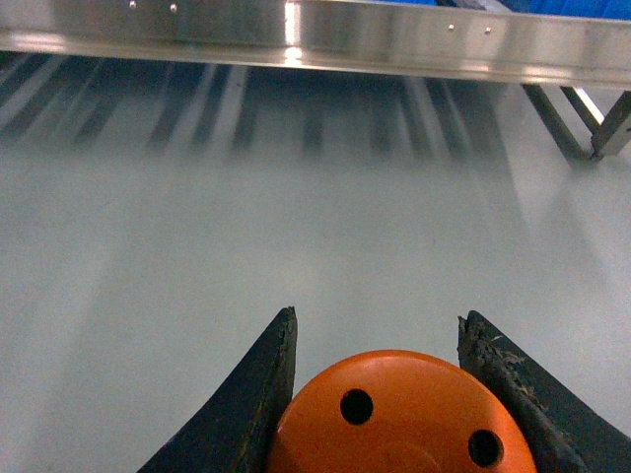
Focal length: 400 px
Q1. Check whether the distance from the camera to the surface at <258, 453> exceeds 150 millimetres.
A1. no

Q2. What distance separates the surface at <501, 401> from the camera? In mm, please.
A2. 76 millimetres

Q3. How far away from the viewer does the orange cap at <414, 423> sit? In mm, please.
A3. 66 millimetres

